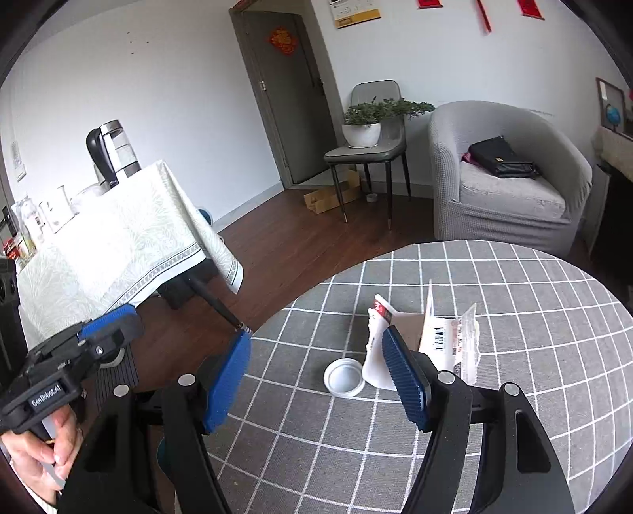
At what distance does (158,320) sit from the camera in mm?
1165

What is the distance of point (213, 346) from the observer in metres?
0.929

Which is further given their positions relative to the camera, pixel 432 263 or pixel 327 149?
pixel 327 149

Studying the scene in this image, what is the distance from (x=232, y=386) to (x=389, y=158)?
1211 millimetres

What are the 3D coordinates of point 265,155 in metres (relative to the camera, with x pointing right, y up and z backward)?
(-0.482, 1.052, -2.108)

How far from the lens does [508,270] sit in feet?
0.681

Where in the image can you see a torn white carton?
(396, 320)

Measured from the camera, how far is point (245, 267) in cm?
135.7

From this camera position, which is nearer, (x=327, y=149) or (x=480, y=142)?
(x=480, y=142)

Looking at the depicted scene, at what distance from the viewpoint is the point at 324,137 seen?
247.2 cm

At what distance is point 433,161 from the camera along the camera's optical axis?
2.439ft

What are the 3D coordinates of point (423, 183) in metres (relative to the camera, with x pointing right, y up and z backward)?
(0.709, 0.549, -1.422)

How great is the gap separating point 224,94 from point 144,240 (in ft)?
5.961

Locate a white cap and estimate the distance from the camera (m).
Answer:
(343,376), 0.174 m

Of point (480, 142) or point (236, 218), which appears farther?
point (236, 218)

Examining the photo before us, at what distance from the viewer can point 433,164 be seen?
0.749m

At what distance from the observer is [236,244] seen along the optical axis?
1645 mm

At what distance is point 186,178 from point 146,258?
1418 mm

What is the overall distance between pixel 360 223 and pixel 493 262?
1232 mm
